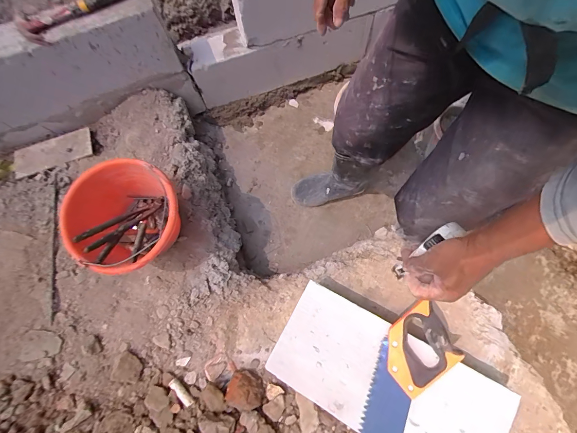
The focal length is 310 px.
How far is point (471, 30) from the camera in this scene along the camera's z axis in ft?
1.172

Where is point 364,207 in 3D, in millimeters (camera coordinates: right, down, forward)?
(250, -31, 1026)

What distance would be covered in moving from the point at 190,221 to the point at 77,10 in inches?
20.18

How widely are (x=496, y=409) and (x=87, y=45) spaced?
1092 millimetres

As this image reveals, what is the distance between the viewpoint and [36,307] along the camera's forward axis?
72.9 centimetres

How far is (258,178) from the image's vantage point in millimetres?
1046

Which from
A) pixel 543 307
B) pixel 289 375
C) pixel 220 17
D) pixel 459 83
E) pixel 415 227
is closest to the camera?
pixel 459 83

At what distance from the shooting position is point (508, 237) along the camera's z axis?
32.9 cm

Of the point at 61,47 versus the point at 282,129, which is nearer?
the point at 61,47

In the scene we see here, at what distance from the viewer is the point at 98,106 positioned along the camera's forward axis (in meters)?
0.863

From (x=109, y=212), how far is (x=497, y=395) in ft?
2.788

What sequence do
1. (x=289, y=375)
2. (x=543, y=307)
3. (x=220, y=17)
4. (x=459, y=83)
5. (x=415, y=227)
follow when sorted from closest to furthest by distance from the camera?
(x=459, y=83) < (x=415, y=227) < (x=289, y=375) < (x=543, y=307) < (x=220, y=17)

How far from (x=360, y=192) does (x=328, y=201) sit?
4.61 inches

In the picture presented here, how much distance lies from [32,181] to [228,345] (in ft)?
2.180

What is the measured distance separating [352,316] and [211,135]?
2.520 ft

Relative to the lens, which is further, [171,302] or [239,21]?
[239,21]

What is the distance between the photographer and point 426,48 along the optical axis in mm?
438

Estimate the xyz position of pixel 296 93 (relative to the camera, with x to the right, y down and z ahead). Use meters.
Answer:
(0.027, -0.444, 1.115)

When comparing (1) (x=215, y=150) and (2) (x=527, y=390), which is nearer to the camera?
(2) (x=527, y=390)

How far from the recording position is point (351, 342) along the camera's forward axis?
23.49 inches

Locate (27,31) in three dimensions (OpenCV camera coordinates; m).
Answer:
(-0.515, -0.364, 0.610)

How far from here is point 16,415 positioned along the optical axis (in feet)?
2.148

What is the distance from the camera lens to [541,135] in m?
0.360
